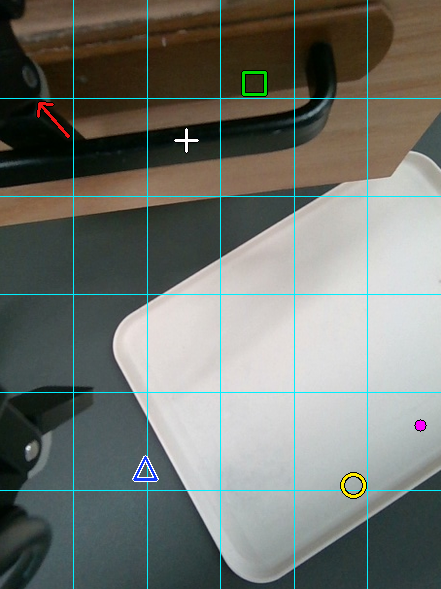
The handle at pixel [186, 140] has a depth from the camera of 0.123 m.
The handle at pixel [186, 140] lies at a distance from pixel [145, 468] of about 0.318 m.
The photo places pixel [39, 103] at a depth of 0.107 m.
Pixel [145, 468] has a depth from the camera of 0.349 m.
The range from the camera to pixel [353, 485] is 0.329 m.
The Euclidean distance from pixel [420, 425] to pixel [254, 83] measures 0.321 m.
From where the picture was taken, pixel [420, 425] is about 0.336 m away.
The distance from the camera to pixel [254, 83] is 0.150 m.
